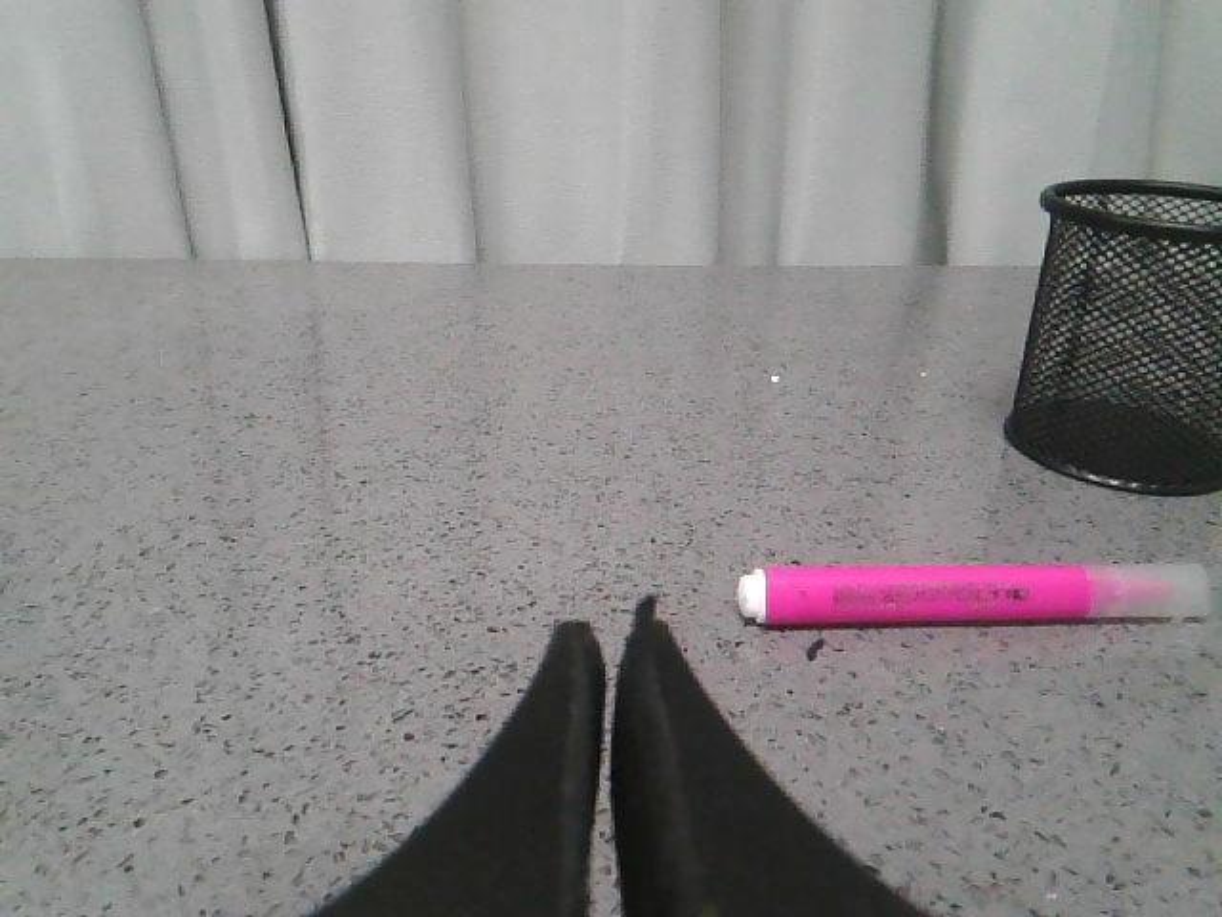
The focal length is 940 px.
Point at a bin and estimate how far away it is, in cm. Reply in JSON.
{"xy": [1121, 335], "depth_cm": 32.8}
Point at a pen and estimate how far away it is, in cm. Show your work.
Position in the image: (969, 595)
Endpoints: (973, 566), (974, 624)
Size in pixels = √((974 - 973)² + (624 - 566)²) = 58 px
Real size ≈ 1.6 cm
Depth = focal length · real size / size in pixels = 940 · 1.6 / 58 = 25.9 cm
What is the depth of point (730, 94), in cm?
59.9
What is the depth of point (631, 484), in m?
0.339
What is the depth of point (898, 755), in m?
0.221
